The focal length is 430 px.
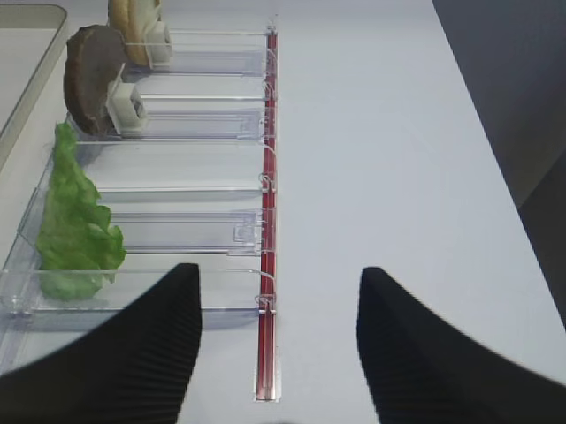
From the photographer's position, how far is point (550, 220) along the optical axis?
3.068ft

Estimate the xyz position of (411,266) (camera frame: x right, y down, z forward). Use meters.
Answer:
(0.093, 0.050, 0.320)

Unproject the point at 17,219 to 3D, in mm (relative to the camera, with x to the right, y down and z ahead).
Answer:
(-210, 16, 341)

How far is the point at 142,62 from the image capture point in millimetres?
429

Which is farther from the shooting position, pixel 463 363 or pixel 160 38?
pixel 160 38

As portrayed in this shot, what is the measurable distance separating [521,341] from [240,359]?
0.18m

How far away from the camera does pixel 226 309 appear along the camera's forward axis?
0.30 metres

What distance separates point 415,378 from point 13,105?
459 mm

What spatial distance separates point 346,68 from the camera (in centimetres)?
46.0

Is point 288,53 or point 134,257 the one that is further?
point 288,53

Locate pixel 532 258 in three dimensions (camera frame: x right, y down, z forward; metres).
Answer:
(0.185, 0.045, 0.325)

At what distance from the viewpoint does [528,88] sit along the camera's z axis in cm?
76.5

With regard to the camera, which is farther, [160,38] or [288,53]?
[288,53]

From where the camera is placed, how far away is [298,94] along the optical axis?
1.426ft

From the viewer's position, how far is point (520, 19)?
2.179 feet

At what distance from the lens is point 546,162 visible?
0.92 meters

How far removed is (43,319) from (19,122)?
0.20 meters

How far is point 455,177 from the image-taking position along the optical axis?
37.1cm

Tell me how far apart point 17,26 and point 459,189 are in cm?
50.8

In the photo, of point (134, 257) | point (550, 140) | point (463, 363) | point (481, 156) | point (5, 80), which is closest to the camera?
point (463, 363)

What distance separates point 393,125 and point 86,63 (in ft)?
0.87

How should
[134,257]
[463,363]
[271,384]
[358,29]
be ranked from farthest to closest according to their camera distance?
[358,29]
[134,257]
[271,384]
[463,363]

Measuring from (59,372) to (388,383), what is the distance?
64 millimetres
